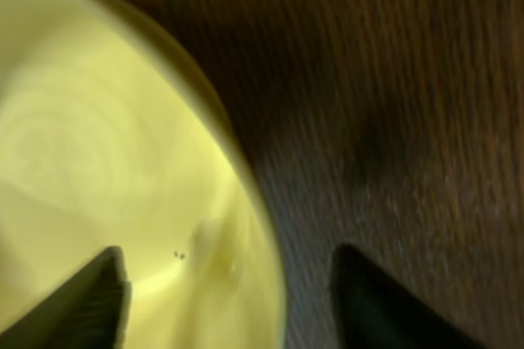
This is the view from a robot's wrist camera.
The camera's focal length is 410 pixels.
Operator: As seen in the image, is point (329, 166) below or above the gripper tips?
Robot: above
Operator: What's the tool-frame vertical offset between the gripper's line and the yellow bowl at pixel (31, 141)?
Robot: 1.6 centimetres up
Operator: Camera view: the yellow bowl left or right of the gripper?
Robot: left
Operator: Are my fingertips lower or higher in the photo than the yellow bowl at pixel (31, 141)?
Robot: lower
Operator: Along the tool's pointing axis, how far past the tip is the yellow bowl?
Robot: 3.1 centimetres
